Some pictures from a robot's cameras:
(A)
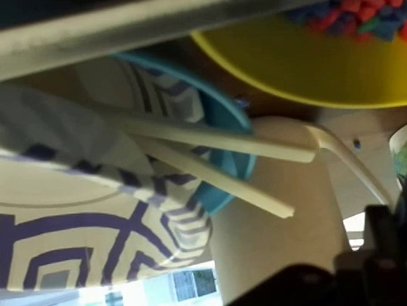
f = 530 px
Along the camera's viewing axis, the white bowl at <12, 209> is 24.7 cm out.
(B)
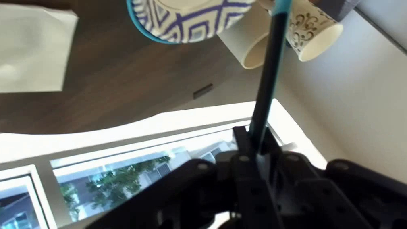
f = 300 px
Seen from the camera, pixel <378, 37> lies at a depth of 174.6 cm.
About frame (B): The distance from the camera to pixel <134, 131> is 104.4 cm.
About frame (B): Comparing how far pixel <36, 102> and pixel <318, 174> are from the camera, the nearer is pixel <318, 174>.
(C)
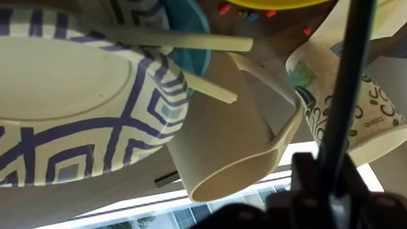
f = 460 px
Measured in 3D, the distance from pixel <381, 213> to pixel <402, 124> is 28.6 cm.
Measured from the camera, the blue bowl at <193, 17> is 22.4 cm away.
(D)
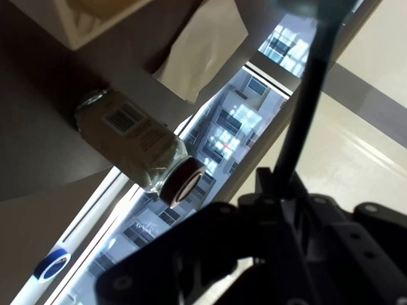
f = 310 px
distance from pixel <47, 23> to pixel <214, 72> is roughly 30.8 cm
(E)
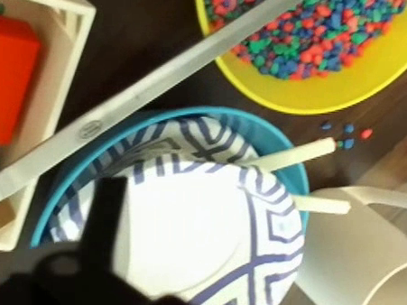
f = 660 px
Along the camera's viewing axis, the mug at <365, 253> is 44.5 cm out.
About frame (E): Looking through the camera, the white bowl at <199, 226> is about 41.0 cm away.
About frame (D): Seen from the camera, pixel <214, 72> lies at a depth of 41.0 cm.
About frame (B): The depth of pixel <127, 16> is 38.7 cm.
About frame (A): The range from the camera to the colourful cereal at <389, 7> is 16.7 cm.
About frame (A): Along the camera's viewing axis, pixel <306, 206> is 28.2 cm out.
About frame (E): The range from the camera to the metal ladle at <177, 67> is 31.7 cm.
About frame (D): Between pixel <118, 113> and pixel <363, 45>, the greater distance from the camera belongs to pixel <363, 45>.
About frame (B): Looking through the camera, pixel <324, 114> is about 190.4 cm away.
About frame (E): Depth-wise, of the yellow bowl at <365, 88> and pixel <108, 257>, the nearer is pixel <108, 257>.
